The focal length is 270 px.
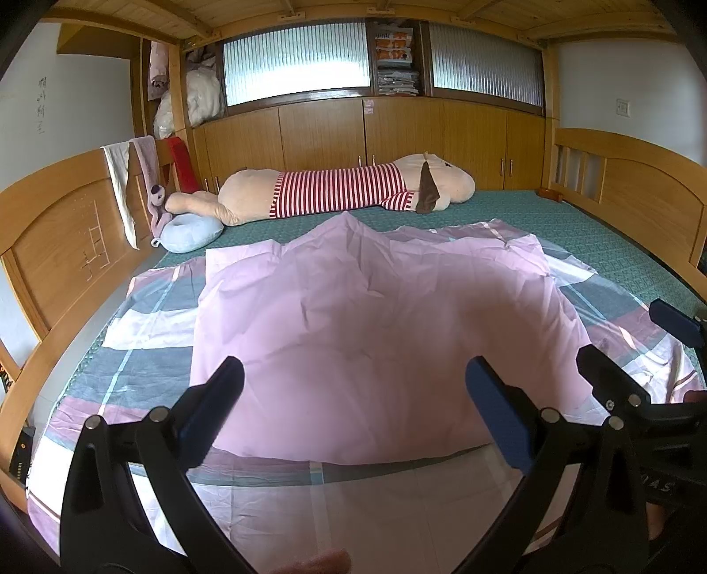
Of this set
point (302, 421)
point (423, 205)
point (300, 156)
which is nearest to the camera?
point (302, 421)

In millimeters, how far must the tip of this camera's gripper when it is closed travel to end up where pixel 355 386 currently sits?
134

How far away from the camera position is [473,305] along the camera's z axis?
0.328 m

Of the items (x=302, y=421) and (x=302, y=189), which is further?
(x=302, y=189)

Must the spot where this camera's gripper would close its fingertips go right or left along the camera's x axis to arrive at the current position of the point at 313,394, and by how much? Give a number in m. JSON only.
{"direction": "left", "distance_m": 0.038}

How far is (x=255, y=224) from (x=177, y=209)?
347mm

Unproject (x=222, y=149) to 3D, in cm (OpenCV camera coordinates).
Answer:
(-66.2, -68.2, 114.4)

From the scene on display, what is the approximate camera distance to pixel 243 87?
3.453ft

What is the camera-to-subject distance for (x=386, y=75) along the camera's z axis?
49.65 inches

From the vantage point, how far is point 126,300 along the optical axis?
1.928 ft

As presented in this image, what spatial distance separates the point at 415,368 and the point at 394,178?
0.958 meters

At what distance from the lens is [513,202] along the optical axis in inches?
45.27

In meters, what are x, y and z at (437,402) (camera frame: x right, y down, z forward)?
(0.083, 0.117, 0.242)

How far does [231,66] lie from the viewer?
3.184ft

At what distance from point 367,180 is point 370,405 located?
0.997m

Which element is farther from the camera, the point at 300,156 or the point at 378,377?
the point at 300,156

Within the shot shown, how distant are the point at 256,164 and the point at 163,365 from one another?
110.3 centimetres

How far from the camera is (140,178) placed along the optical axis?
73.1cm

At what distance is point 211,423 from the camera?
0.071m

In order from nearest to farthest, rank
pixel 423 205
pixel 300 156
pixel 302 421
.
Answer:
pixel 302 421 < pixel 423 205 < pixel 300 156

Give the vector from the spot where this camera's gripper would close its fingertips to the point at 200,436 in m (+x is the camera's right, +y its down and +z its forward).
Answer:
(-0.046, 0.011, -0.067)

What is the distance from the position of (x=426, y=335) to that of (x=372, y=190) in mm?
897

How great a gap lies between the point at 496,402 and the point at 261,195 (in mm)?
1109

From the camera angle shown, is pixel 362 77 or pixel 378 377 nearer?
pixel 378 377

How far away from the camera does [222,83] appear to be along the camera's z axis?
3.312 ft

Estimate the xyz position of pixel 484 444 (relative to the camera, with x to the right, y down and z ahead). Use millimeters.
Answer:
(157, 192, 257)

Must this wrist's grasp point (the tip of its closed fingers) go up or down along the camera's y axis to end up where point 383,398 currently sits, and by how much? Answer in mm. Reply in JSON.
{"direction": "down", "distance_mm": 75}
